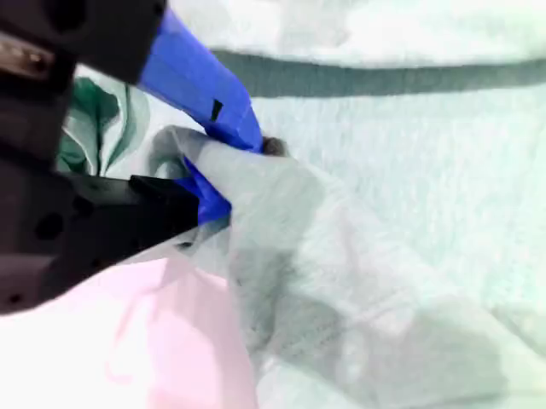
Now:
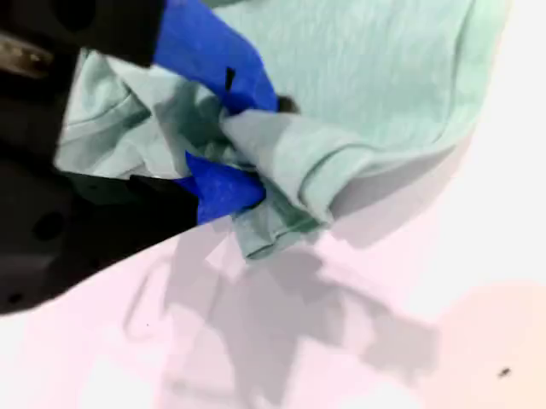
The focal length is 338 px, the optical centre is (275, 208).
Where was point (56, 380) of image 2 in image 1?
out of view
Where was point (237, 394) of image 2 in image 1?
out of view
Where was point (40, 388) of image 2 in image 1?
out of view
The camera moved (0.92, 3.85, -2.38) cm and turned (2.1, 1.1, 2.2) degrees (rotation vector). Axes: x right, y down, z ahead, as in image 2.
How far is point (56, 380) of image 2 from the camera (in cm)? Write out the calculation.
Same point in image 1: out of view, so can't triangulate
Estimated depth ≈ 18.4 cm
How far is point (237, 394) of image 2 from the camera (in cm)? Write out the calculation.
Same point in image 1: out of view, so can't triangulate
Estimated depth ≈ 11.6 cm
